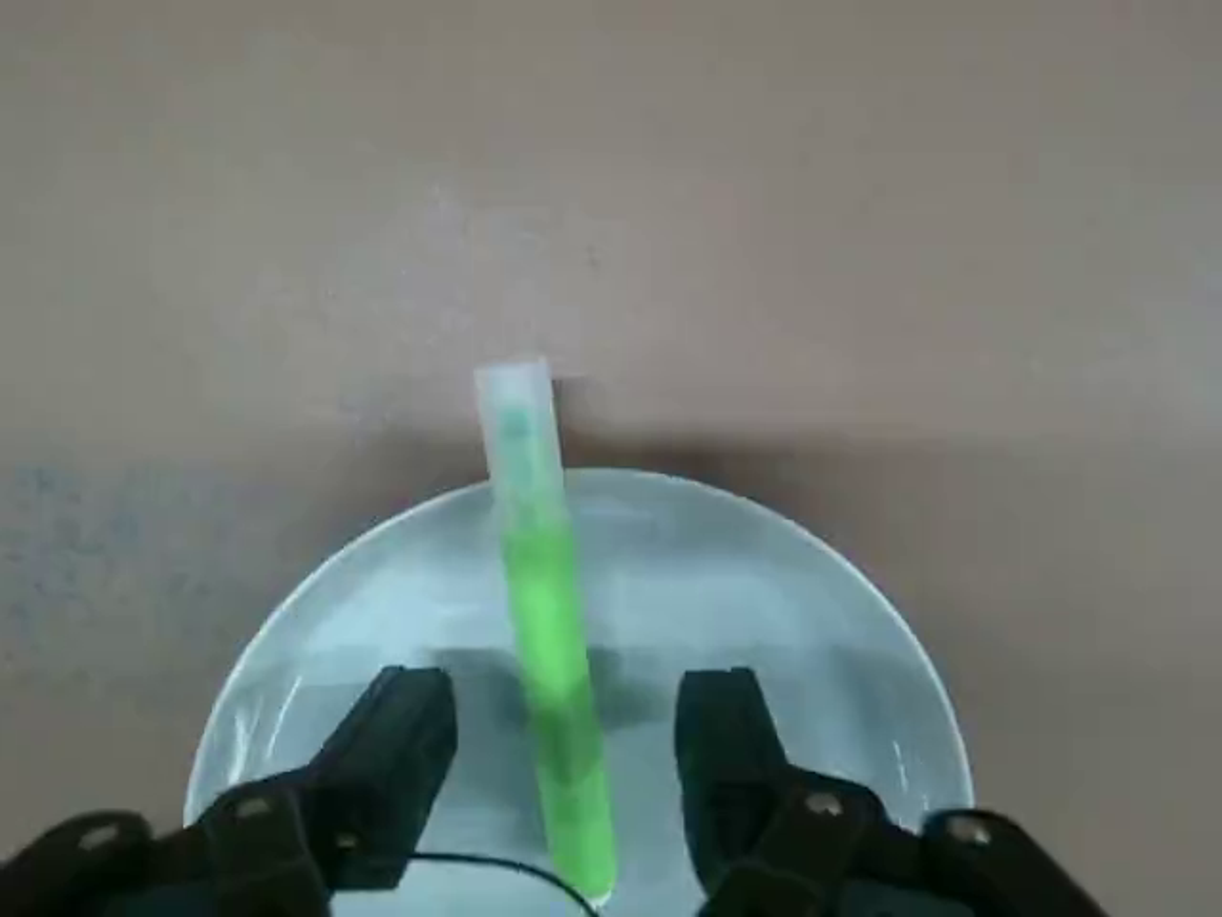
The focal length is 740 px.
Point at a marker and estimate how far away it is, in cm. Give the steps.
Pixel: (543, 610)
Edge pixels: (517, 639), (585, 629)
Apparent size = sqrt((585 - 517)**2 + (639 - 629)**2) = 69 px
True size ~ 1.5 cm
Distance from the camera = focal length * true size / apparent size = 740 * 1.5 / 69 = 16.1 cm
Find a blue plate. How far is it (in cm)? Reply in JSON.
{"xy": [804, 595], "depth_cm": 18.1}
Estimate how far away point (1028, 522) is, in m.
0.195
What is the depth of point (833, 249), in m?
0.187
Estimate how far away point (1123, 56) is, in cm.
18.9
